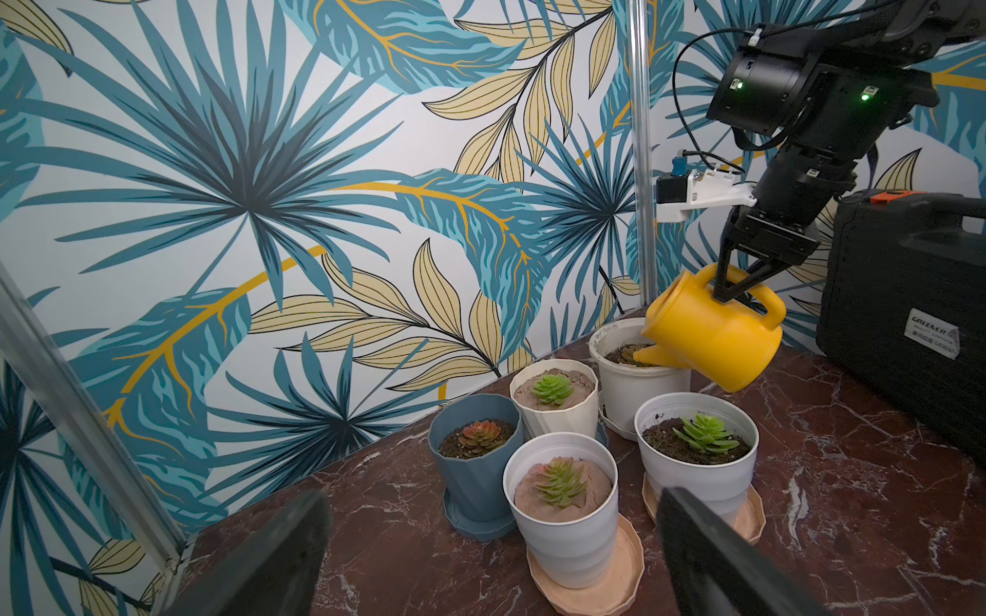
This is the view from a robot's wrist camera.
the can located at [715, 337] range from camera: 396 millimeters
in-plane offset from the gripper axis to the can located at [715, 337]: Right: 256 millimeters and down: 120 millimeters
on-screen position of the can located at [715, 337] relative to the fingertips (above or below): Above
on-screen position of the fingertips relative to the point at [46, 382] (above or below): Below
